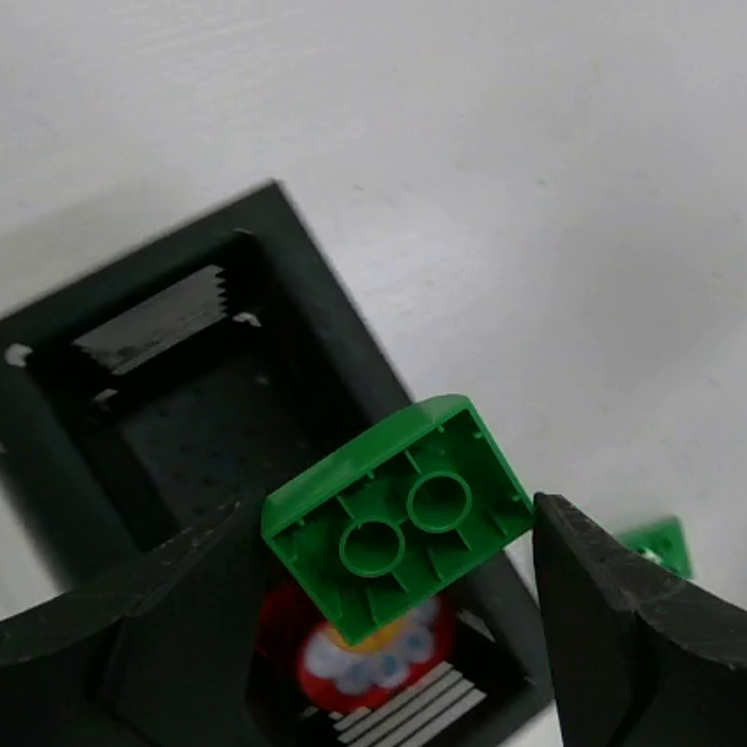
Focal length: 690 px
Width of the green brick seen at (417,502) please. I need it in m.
0.047 m
